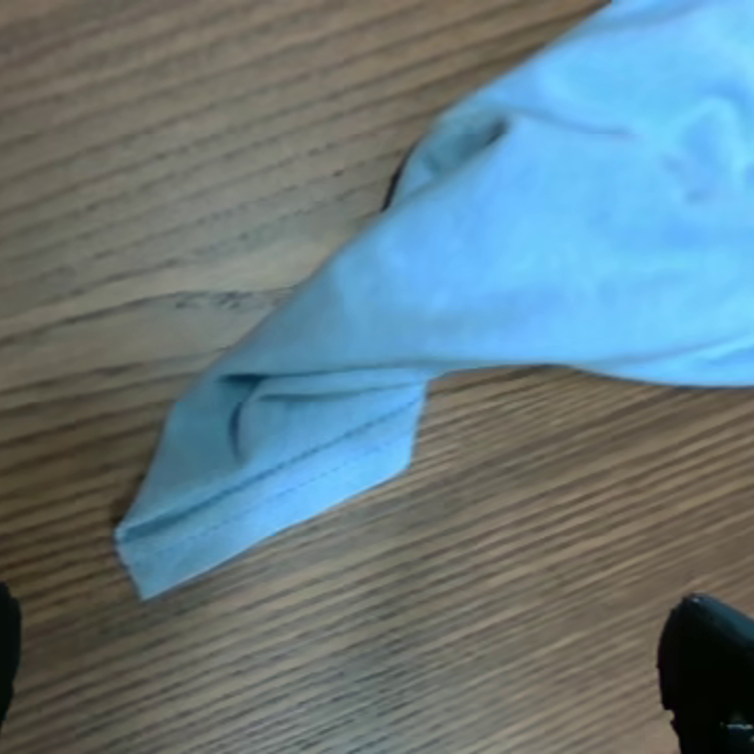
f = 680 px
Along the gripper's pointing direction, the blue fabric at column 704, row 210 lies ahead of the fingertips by 13.1 cm.
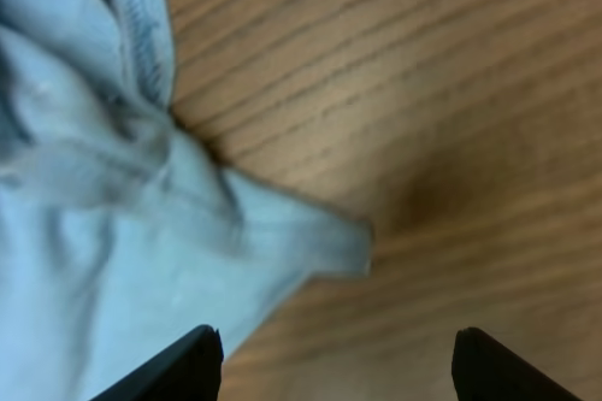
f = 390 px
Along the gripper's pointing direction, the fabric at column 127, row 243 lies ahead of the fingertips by 6.4 cm.
